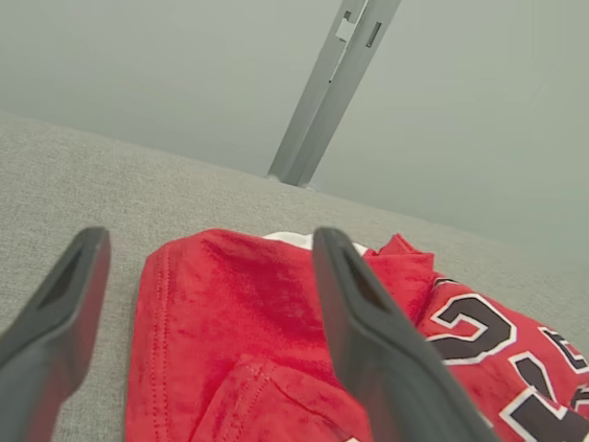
Input: Guess how far the spot at (134,399) is from the lens.
Output: 20.8 cm
Input: Camera-to-spot at (535,167) range?
Output: 91.4 cm
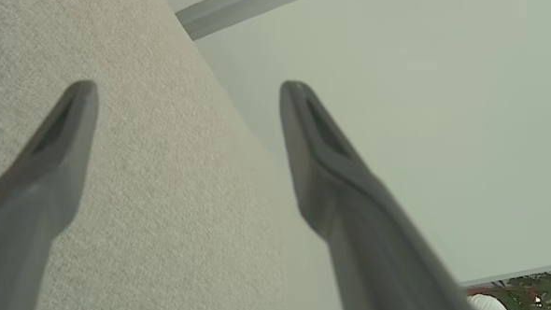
Input: Guess how far the spot at (299,102) is from the lens.
Output: 10.1 cm
Input: Camera-to-spot at (69,40) range?
Output: 25.8 cm
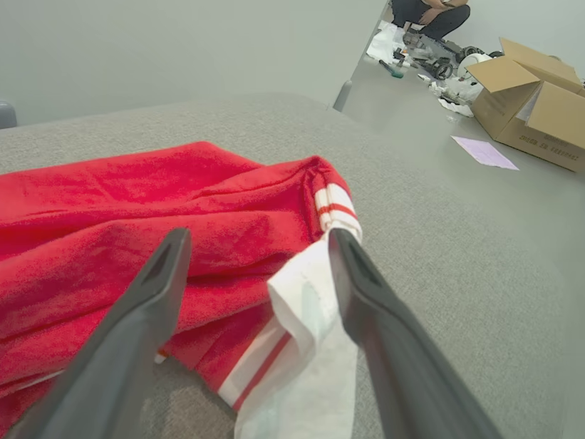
Input: Guess how far the spot at (469,95) is from the lens.
Output: 254.4 cm
Input: Camera-to-spot at (87,105) range?
Output: 58.4 cm
